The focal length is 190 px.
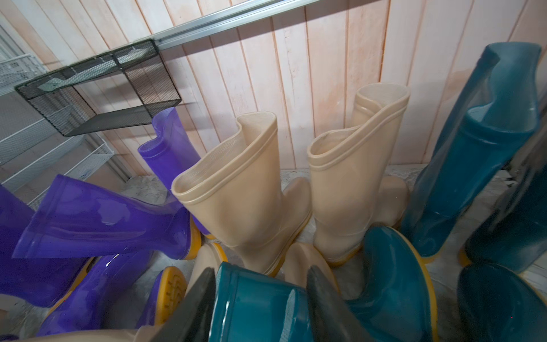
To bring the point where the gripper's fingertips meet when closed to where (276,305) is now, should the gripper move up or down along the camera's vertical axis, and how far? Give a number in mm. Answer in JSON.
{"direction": "down", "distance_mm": 77}

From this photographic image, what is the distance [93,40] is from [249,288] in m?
0.676

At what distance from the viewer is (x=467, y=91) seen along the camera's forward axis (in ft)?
0.737

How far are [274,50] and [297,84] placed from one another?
3.39 inches

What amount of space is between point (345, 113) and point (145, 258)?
0.575 m

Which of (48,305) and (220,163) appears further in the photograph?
(48,305)

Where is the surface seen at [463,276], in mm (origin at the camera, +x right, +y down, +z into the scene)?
(271, 135, 257)

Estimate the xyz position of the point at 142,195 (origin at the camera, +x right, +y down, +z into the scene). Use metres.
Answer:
(-0.437, 0.092, 0.695)

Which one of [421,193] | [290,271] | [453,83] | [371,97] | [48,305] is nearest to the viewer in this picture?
[371,97]

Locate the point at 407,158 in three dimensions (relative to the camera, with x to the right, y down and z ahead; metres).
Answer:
(0.376, -0.025, 0.495)

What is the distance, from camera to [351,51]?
1.269 feet

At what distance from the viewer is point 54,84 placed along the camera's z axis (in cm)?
43.0

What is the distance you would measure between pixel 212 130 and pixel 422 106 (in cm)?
53.5

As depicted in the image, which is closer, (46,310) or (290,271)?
(290,271)

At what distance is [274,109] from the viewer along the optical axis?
50.7cm

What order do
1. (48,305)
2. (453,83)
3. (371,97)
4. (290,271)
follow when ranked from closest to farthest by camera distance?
(371,97) < (290,271) < (453,83) < (48,305)

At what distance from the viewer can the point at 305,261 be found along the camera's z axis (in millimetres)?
317

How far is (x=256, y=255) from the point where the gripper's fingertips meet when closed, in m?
0.246

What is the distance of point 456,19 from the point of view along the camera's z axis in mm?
319

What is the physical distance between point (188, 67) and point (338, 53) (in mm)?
358

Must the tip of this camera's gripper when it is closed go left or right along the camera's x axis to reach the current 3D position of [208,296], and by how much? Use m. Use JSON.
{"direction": "left", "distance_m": 0.023}

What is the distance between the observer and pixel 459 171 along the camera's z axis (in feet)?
0.651

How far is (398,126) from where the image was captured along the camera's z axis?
0.741 feet

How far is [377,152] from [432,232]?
16.6 cm

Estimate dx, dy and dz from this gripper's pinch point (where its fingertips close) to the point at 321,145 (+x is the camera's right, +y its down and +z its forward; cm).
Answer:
(6.1, -7.3, 10.6)

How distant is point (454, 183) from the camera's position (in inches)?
8.24
